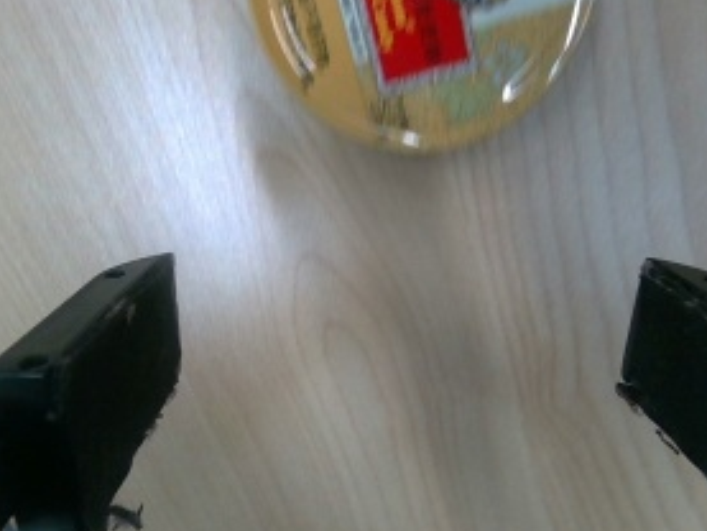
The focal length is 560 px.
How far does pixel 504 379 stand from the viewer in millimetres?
165

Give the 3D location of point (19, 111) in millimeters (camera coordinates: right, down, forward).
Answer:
(-84, -39, 137)

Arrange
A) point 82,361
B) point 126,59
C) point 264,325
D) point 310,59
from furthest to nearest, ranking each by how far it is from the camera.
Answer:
point 264,325
point 126,59
point 310,59
point 82,361

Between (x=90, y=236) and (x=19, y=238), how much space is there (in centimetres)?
2.0

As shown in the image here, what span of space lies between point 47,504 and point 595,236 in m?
0.138

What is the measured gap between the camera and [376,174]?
14.4 centimetres

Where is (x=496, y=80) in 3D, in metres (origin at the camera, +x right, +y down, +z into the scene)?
(0.029, -0.038, 0.113)

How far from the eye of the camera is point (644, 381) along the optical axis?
8.9 centimetres

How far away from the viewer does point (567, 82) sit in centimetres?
13.7

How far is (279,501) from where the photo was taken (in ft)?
0.590

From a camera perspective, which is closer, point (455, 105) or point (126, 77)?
point (455, 105)

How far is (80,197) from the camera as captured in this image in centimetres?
14.4

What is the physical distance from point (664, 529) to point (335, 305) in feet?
0.454

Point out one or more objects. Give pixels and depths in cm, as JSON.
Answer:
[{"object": "desk", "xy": [381, 376], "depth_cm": 16.4}]

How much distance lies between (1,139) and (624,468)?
205 millimetres

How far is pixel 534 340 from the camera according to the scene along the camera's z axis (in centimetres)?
16.1

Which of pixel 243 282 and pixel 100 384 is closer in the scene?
pixel 100 384

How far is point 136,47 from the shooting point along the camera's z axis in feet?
0.433
